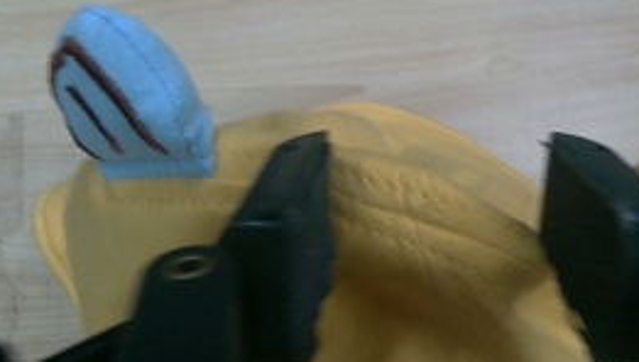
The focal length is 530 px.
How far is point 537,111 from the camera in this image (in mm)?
253

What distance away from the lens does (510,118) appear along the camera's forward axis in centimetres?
25.1

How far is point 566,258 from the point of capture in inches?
3.52

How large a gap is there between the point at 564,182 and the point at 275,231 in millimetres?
52

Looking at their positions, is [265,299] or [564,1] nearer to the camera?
[265,299]

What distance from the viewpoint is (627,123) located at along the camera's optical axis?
9.87 inches

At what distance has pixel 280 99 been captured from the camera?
254mm

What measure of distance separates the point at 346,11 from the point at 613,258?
225mm

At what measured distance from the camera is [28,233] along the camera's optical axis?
0.761ft

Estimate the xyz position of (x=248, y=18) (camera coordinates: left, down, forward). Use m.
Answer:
(0.035, -0.082, 0.270)

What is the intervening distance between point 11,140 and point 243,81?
10.2cm

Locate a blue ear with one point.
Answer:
(133,96)

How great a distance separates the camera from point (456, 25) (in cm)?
27.0

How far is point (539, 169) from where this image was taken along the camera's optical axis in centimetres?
24.1

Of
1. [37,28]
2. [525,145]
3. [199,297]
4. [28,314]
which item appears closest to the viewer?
[199,297]

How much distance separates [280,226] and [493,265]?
0.189 feet

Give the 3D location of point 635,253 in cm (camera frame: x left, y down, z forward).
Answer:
(-4.4, 1.0, 6.9)

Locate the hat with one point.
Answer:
[422, 294]
